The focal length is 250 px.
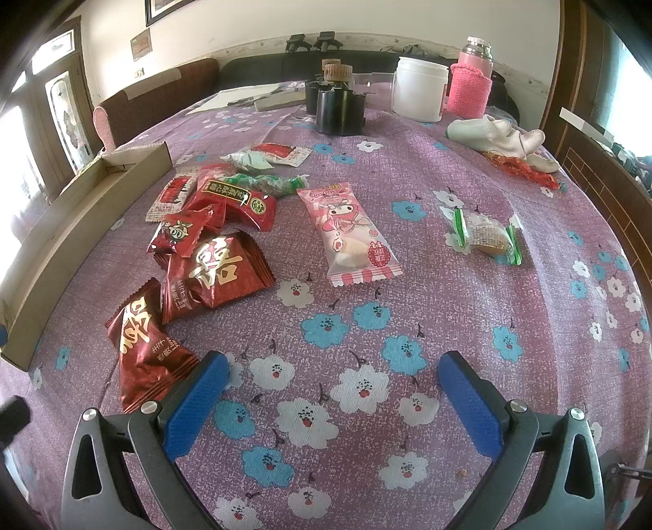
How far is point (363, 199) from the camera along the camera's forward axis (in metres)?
0.187

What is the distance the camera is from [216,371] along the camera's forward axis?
95 millimetres

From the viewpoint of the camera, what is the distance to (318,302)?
0.133 metres

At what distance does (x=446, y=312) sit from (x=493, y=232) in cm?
7.1

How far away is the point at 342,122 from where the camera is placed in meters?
0.246

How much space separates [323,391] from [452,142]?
300 mm

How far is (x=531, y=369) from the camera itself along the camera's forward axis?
103mm

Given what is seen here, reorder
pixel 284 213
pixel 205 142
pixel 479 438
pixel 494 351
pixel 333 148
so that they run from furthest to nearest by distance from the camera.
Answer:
1. pixel 205 142
2. pixel 333 148
3. pixel 284 213
4. pixel 494 351
5. pixel 479 438

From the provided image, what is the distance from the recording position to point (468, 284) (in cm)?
13.9

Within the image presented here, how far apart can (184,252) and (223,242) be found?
0.024m

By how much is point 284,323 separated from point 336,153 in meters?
0.188

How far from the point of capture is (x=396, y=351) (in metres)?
0.116

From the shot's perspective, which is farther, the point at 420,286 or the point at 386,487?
the point at 420,286

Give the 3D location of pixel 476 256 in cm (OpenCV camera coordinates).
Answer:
(9.9, -1.7, 15.2)

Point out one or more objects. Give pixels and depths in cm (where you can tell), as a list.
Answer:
- pink knitted bottle [468, 86]: 30.1 cm
- green-ended clear packet [485, 237]
- brown sofa [159, 98]: 89.6 cm
- white cloth [497, 135]: 21.5 cm
- pink cartoon packet [350, 232]: 14.1 cm
- white jar [419, 94]: 28.8 cm

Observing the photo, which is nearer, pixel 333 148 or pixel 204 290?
pixel 204 290

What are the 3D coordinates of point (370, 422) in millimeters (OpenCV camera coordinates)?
(16, 62, 96)

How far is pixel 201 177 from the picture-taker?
19.8 centimetres
